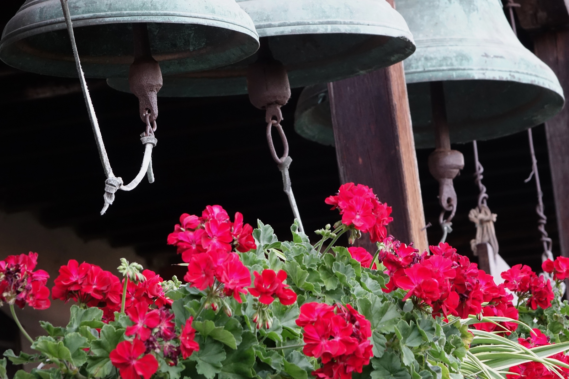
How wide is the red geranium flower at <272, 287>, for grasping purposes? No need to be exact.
7 centimetres.
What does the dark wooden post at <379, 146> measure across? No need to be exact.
18 centimetres.
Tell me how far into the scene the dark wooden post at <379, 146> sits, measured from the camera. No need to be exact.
275 centimetres.
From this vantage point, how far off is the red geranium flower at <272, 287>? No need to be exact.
174 centimetres.
